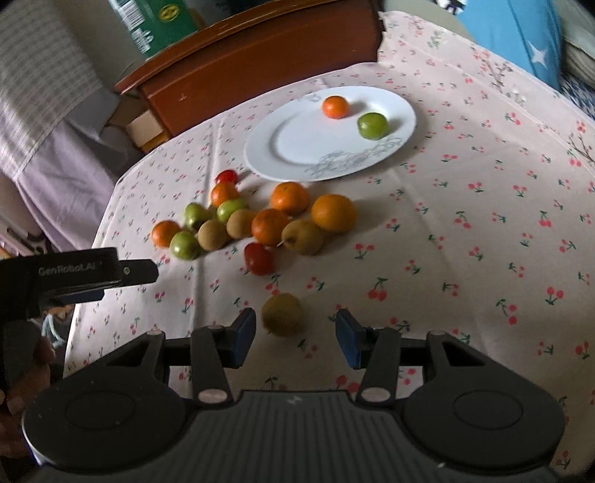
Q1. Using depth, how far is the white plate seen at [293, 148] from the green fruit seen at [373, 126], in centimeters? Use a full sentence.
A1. The straight-line distance between the white plate and the green fruit is 9.7 centimeters.

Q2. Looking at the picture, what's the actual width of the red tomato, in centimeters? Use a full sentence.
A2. Measured across, the red tomato comes to 2.3 centimeters.

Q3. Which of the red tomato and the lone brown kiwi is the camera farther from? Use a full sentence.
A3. Between the red tomato and the lone brown kiwi, the greater distance from the camera belongs to the red tomato.

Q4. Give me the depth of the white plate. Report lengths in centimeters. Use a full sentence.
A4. The photo places the white plate at a depth of 30.4 centimeters.

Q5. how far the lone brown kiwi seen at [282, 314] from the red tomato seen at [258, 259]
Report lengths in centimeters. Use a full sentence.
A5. The straight-line distance between the lone brown kiwi and the red tomato is 5.8 centimeters.

